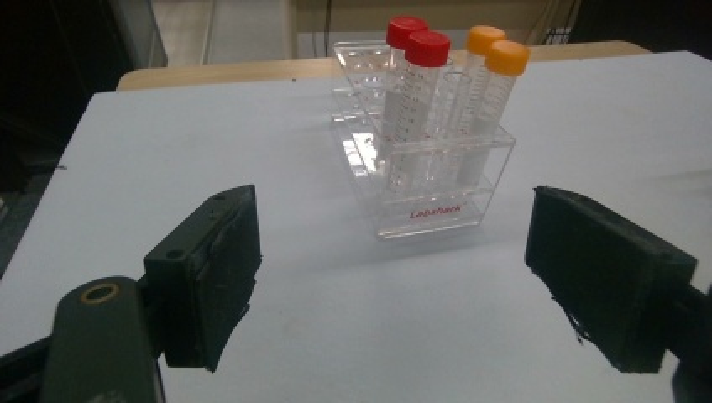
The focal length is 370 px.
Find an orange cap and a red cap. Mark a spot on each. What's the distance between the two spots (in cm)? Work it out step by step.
Orange cap: at (507, 56), depth ≈ 18.3 cm
Red cap: at (429, 44), depth ≈ 17.0 cm
Gap in the image plane ≈ 4.2 cm
Depth gap = 18.3 − 17.0 = 1.3 cm
Total distance = √(gap in the image plane² + depth gap²) = √(4.2² + 1.3²) = 4.4 cm
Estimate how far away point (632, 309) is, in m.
0.068
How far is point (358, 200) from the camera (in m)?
0.274
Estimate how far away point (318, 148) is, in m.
0.320
